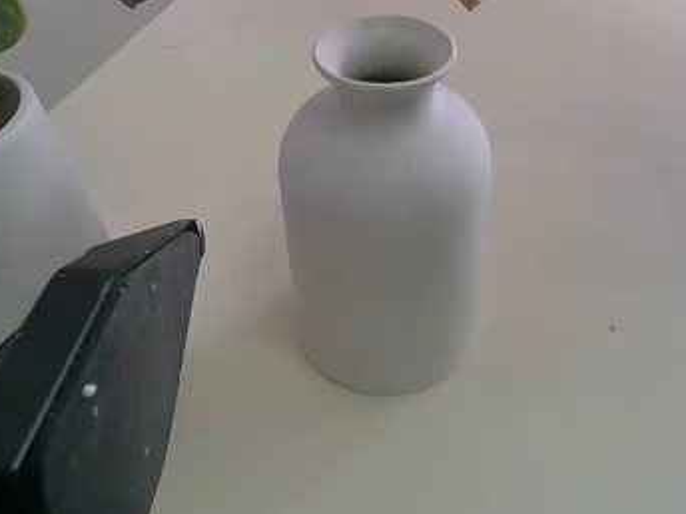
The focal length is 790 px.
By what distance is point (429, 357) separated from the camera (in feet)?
1.000

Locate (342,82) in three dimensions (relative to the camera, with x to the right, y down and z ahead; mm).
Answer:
(0, -53, 237)

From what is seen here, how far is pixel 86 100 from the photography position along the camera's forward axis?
470 millimetres

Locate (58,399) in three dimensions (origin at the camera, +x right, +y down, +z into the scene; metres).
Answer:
(-0.022, 0.011, 0.064)

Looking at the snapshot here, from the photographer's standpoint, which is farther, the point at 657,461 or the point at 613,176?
the point at 613,176

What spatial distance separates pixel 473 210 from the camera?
0.270 meters

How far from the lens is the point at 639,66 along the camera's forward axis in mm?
476

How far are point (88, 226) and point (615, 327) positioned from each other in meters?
0.214

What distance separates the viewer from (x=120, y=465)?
0.245 feet

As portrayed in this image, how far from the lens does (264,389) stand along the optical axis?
323 mm

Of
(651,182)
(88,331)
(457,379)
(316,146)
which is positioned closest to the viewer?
(88,331)

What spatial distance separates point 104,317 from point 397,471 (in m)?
0.238

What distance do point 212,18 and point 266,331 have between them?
27.8cm

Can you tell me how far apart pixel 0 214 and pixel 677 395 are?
9.88 inches

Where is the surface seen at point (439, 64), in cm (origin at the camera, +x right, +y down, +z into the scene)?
(3.1, -6.2, 24.9)

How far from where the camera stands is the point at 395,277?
0.892ft

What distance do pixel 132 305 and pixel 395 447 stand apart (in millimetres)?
237

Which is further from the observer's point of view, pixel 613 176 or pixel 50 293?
pixel 613 176

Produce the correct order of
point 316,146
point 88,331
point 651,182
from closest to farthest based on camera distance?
point 88,331 → point 316,146 → point 651,182

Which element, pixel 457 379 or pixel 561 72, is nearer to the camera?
pixel 457 379

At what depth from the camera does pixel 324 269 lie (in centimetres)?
27.7

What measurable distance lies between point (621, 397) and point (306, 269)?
5.29 inches

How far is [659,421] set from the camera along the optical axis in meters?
0.300
